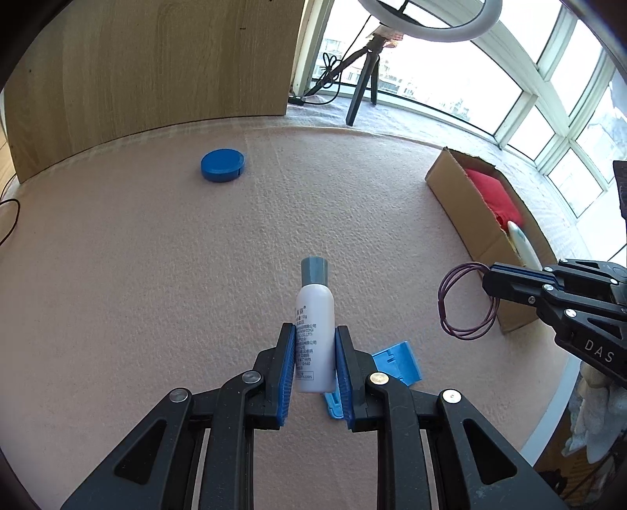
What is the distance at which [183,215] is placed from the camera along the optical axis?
19.6 cm

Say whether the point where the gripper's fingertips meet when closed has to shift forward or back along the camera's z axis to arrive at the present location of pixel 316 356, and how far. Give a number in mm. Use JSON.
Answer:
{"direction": "back", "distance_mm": 29}

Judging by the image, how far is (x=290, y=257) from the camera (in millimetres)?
199

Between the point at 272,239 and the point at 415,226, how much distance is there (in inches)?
6.38

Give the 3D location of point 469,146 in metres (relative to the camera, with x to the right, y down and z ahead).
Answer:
(0.442, -0.342, 0.519)

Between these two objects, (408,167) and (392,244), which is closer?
(392,244)

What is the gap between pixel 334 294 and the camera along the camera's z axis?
190 mm

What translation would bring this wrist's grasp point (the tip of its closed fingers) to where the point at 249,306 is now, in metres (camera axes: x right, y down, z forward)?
(-0.048, -0.006, 0.040)

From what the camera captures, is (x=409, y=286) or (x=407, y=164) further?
(x=407, y=164)

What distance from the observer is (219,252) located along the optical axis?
0.611ft

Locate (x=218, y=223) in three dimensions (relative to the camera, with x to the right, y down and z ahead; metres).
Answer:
(-0.085, -0.039, 0.200)

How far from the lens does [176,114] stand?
261mm

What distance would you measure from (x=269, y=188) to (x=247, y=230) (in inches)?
2.31

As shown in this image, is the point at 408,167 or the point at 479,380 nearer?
the point at 479,380

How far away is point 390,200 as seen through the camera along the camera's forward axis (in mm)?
270

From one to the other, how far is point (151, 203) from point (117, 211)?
4.2 cm

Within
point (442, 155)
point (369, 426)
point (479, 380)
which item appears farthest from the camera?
point (442, 155)

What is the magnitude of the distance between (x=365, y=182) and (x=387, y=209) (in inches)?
1.82

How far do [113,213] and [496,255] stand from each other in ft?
1.36

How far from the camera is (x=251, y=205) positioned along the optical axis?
0.717 ft

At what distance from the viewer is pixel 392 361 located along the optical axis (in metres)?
0.17

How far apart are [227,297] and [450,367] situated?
0.20 m

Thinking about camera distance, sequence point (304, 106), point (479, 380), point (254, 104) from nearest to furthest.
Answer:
point (479, 380)
point (254, 104)
point (304, 106)

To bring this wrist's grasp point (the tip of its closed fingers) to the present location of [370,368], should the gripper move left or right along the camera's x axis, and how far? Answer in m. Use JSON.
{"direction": "right", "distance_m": 0.021}

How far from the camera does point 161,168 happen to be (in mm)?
221

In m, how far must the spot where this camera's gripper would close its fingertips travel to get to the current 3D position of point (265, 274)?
0.07

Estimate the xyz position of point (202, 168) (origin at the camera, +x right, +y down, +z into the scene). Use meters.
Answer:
(-0.116, -0.102, 0.217)
